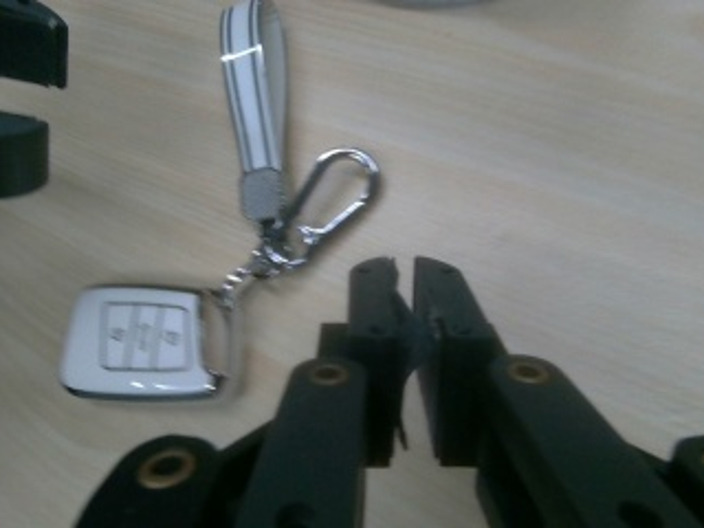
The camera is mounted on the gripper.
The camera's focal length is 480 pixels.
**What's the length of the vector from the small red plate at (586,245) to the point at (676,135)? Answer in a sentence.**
There isn't a small red plate in this view.

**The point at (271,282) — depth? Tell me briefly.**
Roughly 6.4 inches.

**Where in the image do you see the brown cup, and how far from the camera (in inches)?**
I don't see any brown cup in this image.

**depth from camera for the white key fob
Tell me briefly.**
Looks like 6.1 inches.

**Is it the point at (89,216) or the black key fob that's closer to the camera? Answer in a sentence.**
The camera can't see the black key fob from here.

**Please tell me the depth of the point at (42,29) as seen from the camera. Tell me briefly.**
Maybe 5.2 inches.

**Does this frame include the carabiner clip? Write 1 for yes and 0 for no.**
1

